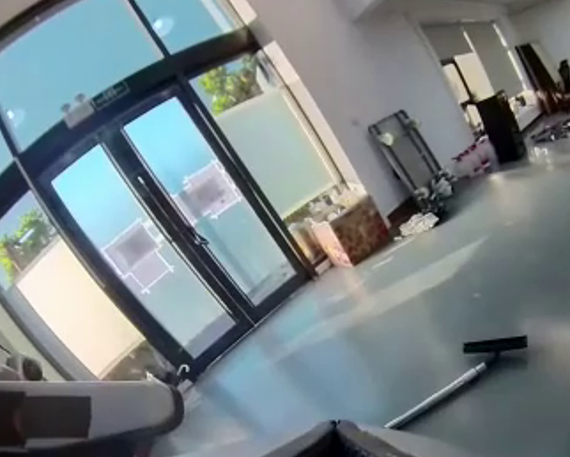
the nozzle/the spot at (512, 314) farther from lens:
the spot at (512, 314)
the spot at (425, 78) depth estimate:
3.30 m
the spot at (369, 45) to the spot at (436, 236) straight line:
2.52 m
